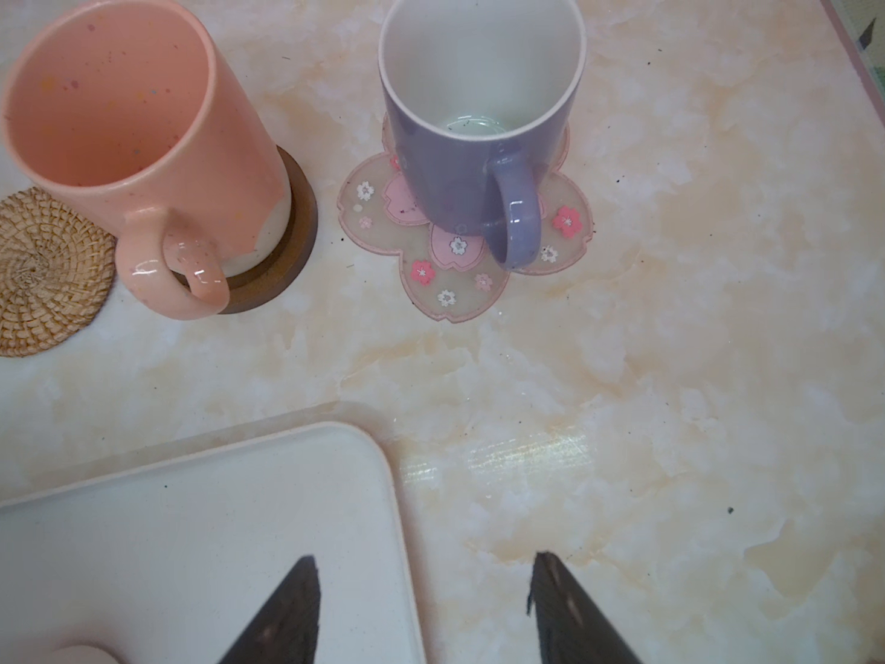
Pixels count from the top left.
gripper tip distance to the brown coaster seen at (268, 278) - 19.3 centimeters.
viewer distance to the pink flower coaster seen at (453, 278) - 24.2 centimeters.
the rattan coaster seen at (30, 280) side relative to gripper (left/right) - Left.
the pink flower coaster seen at (453, 278) sideways correction - 1.7 centimeters right.
EE vertical move in image to aim at the lavender cup - Up.
lateral correction for the lavender cup - 3.0 centimeters right.
Wrist image vertical direction from the tool axis for the pink flower coaster seen at (453, 278) - Up.
tool tip to the rattan coaster seen at (30, 280) along axis - 18.3 centimeters.
